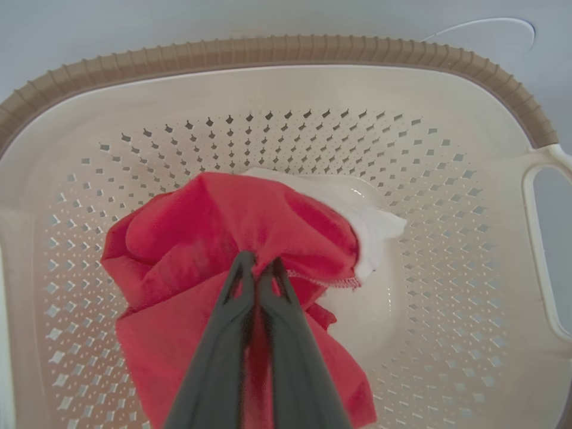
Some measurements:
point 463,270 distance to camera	18 cm.
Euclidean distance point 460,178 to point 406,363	13 cm.
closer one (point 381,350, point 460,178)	Point 460,178.
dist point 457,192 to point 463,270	5 cm.
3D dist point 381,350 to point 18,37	30 cm.
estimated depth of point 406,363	20 cm.
